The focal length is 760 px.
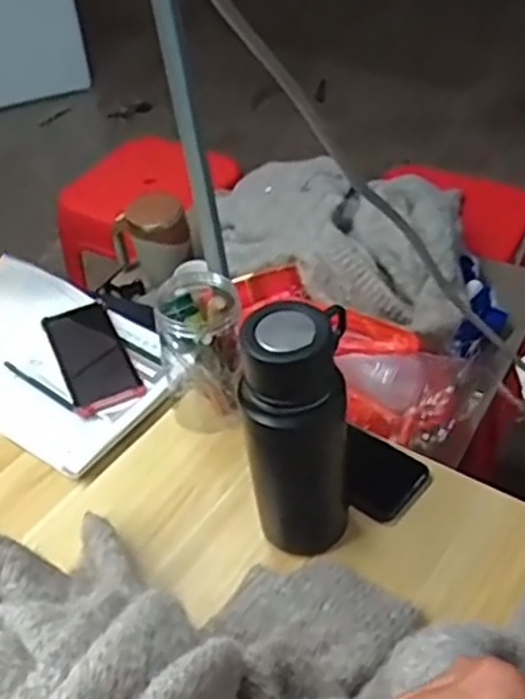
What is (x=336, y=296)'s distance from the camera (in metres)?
1.03

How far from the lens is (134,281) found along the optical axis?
1.25 meters

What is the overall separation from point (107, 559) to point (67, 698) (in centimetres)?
27.4

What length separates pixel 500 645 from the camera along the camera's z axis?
1.543ft

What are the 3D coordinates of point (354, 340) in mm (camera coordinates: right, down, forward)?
(106, -9, 864)

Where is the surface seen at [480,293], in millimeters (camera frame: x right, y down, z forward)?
(307, -78, 1060)

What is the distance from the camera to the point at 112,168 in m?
1.52

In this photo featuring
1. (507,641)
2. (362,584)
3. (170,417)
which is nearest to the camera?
(507,641)

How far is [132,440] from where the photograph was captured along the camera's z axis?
79.3 cm

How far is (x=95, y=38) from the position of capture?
2.63 metres

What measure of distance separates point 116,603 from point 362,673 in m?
0.20

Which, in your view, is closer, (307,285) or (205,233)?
(205,233)

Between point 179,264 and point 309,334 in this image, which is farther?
point 179,264

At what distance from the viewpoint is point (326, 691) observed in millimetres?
523

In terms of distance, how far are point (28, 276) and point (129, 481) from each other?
0.32 metres

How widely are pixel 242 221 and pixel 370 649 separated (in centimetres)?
70.9

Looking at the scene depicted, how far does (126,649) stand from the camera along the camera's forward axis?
40.3 centimetres

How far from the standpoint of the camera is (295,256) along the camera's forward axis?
3.336 ft

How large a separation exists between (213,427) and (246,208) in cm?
44.1

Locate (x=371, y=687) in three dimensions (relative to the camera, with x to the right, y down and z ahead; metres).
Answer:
(0.078, 0.242, 0.516)

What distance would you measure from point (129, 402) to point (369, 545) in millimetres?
302

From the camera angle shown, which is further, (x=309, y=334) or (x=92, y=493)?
(x=92, y=493)

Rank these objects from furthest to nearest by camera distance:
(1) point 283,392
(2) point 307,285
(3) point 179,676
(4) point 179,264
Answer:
1. (4) point 179,264
2. (2) point 307,285
3. (1) point 283,392
4. (3) point 179,676
